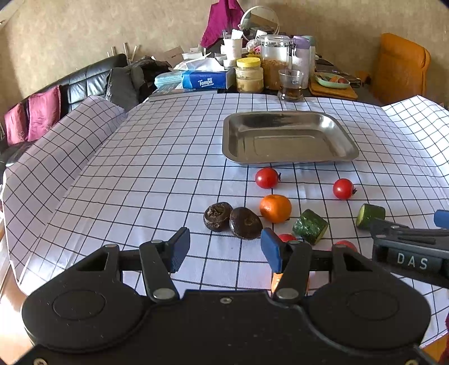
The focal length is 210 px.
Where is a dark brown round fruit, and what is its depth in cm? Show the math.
Location: (245, 225)
Endpoints: (241, 238), (250, 210)
Size in the image = sqrt((250 - 241)^2 + (238 - 210)^2) = 29 px
Real size ≈ 3.8 cm
Distance = focal length * real size / size in the image = 210 * 3.8 / 29 = 27.5 cm
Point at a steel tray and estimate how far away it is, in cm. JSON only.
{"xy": [254, 137], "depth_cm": 43.7}
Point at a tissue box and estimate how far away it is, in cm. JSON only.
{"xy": [190, 79], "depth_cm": 63.4}
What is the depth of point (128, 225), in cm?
29.5
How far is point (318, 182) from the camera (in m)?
0.329
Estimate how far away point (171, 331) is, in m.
0.044
